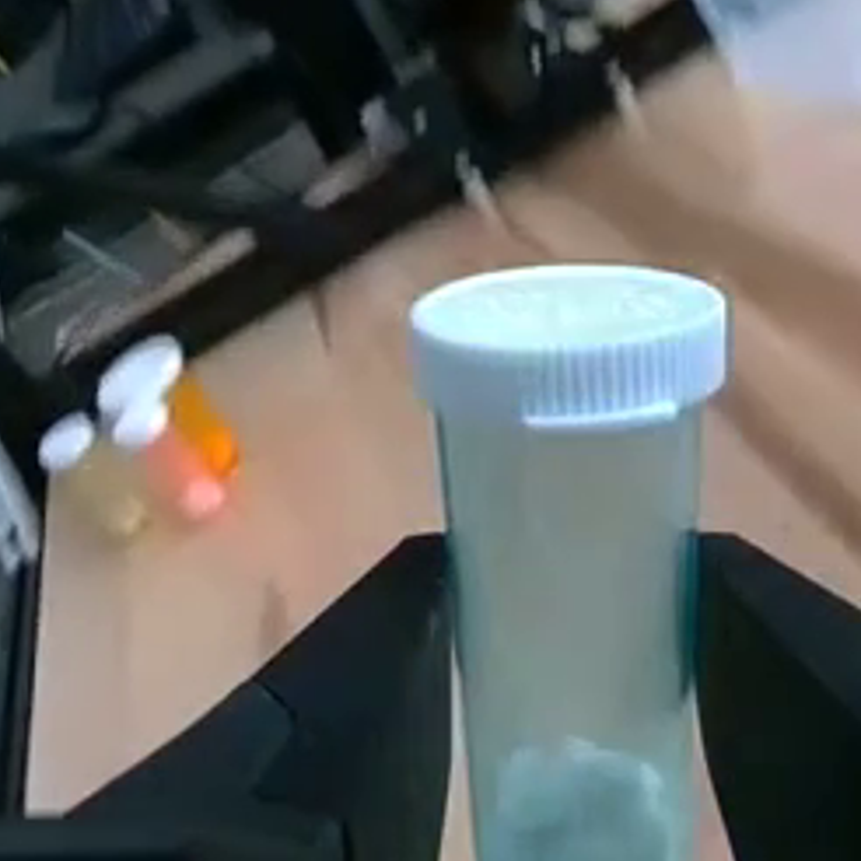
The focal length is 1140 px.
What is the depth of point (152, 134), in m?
0.994
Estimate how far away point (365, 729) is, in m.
0.067
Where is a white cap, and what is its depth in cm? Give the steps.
Position in the image: (561, 348)
Edge pixels: (414, 346), (726, 346)
Apparent size = 726 - 414 = 312 px
Physical size ≈ 2.5 cm
Distance = focal length * physical size / apparent size = 1140 * 2.5 / 312 = 9.1 cm
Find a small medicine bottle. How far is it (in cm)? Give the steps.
Position in the image: (92, 488)
Edge pixels: (49, 428), (123, 538)
Apparent size = sqrt((123 - 49)^2 + (538 - 428)^2) = 133 px
Physical size ≈ 6.7 cm
Distance = focal length * physical size / apparent size = 1140 * 6.7 / 133 = 57.4 cm
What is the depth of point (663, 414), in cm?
9.0
